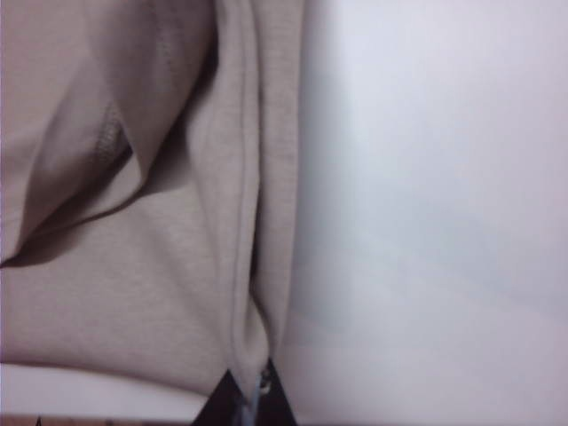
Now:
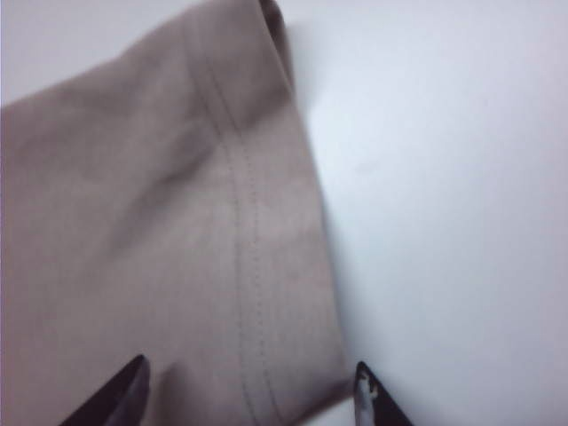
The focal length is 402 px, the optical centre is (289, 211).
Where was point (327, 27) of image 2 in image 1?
out of view
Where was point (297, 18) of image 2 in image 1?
out of view
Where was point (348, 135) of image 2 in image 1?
out of view
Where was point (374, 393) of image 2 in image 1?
on the gripper
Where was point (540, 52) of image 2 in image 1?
out of view
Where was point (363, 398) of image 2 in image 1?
on the gripper
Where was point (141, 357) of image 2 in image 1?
on the gripper
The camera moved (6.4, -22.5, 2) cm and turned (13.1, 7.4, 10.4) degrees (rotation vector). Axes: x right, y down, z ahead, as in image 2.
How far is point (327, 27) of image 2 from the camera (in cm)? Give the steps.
Same point in image 1: out of view, so can't triangulate
Estimated depth ≈ 12.4 cm
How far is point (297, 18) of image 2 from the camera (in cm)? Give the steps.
Same point in image 1: out of view, so can't triangulate
Estimated depth ≈ 12.9 cm
